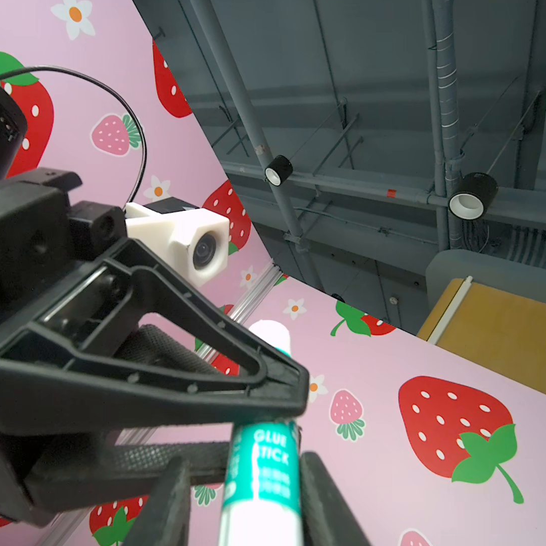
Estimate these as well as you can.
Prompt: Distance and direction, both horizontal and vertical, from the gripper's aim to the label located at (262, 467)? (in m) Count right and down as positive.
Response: [0.004, -0.017]

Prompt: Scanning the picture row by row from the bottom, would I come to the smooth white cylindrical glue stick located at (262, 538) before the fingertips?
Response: yes

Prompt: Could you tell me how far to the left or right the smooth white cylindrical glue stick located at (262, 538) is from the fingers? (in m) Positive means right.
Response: 0.004

